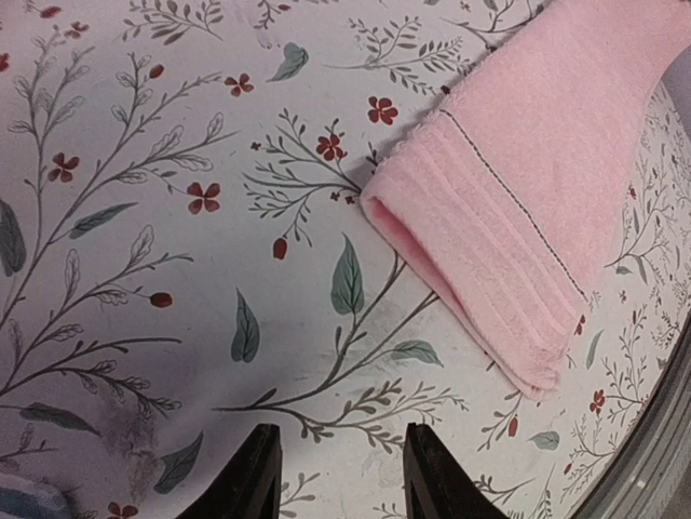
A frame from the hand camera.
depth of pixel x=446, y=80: 18.7 cm.
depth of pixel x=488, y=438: 15.8 cm.
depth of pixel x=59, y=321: 10.8 cm.
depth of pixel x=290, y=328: 13.7 cm.
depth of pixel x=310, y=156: 15.2 cm.
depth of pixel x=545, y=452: 17.0 cm.
